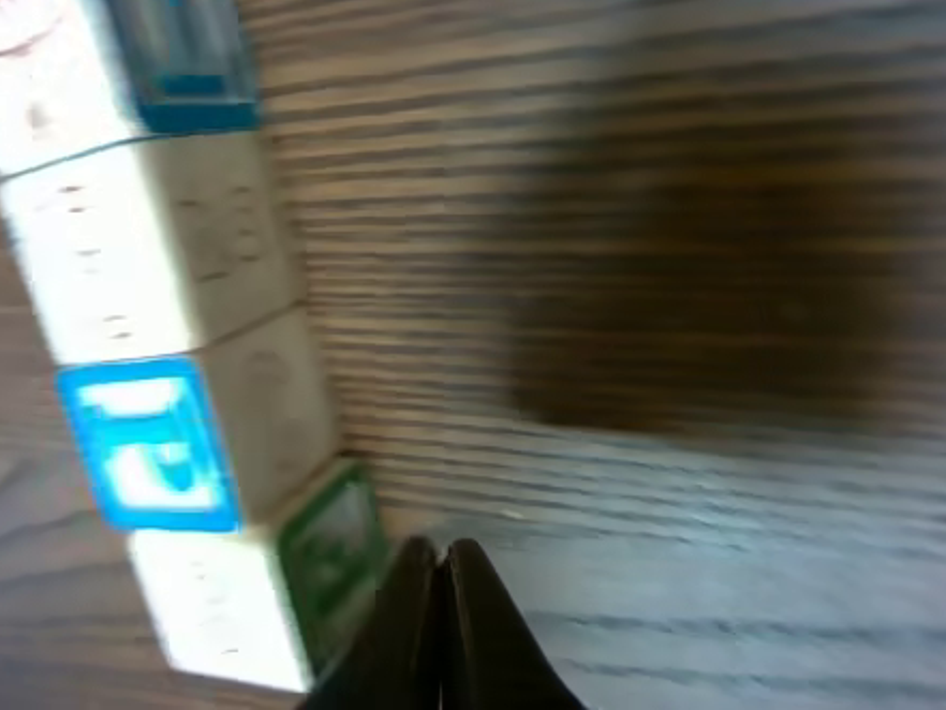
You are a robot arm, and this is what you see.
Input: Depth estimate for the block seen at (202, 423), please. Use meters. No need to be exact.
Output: 0.11 meters or so.
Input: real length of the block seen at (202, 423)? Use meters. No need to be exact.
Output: Roughly 0.04 meters at its longest.
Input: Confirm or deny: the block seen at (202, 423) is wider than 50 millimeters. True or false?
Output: False
